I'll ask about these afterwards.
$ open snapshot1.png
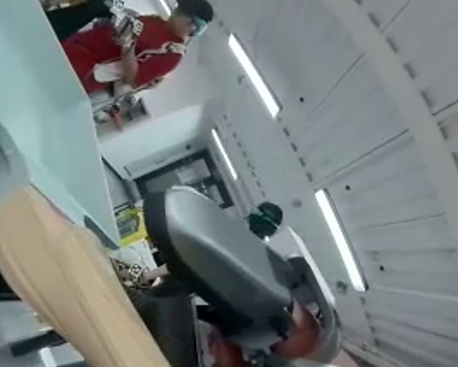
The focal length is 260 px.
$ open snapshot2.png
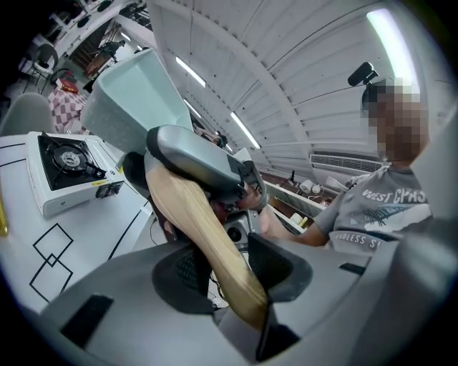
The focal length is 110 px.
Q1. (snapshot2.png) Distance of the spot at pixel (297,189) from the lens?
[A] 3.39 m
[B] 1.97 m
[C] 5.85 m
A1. B

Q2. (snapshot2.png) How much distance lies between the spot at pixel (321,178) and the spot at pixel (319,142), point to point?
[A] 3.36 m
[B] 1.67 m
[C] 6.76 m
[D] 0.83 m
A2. D

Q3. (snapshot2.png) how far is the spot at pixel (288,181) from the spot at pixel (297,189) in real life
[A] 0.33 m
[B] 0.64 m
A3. A

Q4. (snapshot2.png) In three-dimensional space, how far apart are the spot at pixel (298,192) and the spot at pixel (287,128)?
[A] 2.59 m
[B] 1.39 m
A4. B

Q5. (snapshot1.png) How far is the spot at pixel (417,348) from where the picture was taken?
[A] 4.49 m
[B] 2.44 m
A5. B

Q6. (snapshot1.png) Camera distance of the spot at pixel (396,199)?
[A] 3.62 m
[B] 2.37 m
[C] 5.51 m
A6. B

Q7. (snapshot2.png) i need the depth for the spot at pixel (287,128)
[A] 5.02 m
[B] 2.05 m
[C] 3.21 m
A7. B

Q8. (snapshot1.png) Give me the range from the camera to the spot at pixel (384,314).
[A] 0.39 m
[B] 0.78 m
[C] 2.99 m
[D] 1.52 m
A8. C

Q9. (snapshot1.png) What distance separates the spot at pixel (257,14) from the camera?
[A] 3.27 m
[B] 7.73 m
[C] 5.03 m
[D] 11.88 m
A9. A

